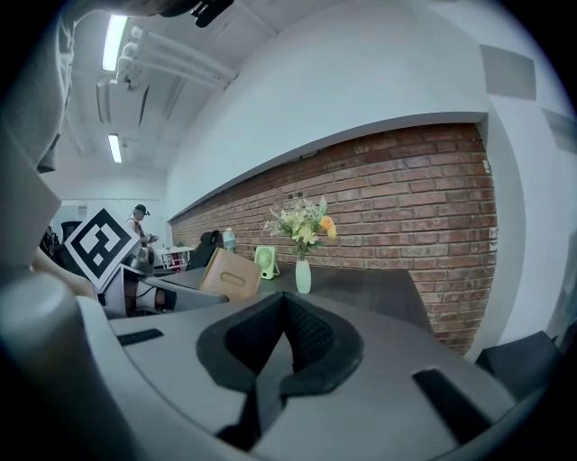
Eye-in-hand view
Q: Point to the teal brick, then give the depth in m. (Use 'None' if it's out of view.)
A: None
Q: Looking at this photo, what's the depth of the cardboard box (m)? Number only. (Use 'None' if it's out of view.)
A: 0.178
